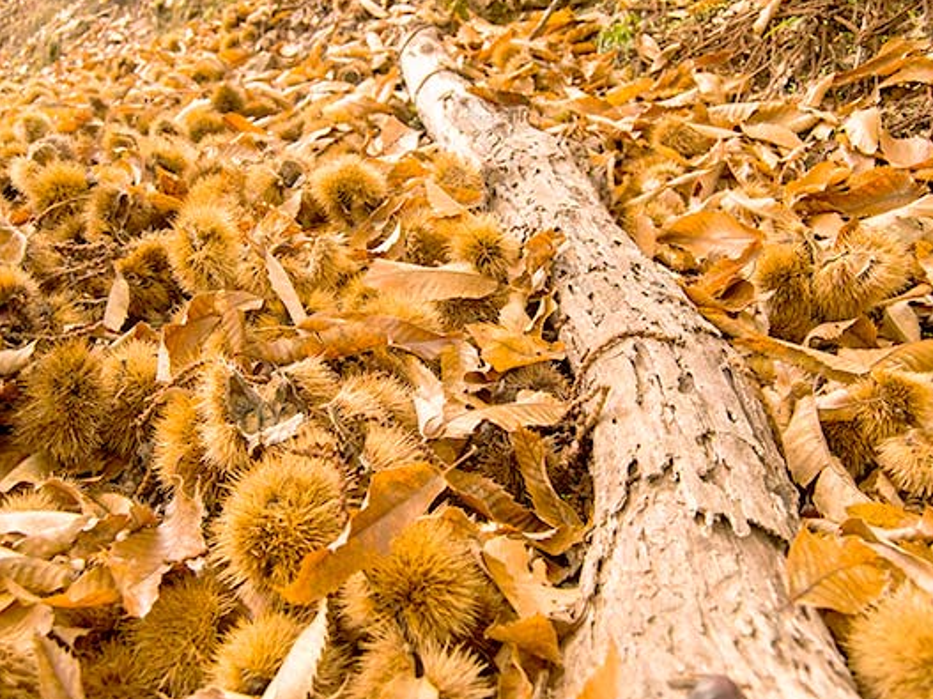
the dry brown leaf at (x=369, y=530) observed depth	51.0 centimetres
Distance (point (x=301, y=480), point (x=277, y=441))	4.2 centimetres
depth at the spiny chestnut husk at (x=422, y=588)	49.5 centimetres
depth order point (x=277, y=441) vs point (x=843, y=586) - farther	Point (x=277, y=441)
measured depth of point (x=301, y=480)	52.5 centimetres
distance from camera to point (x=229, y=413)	57.6 centimetres
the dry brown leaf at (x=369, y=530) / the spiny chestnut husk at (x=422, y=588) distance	4.0 centimetres
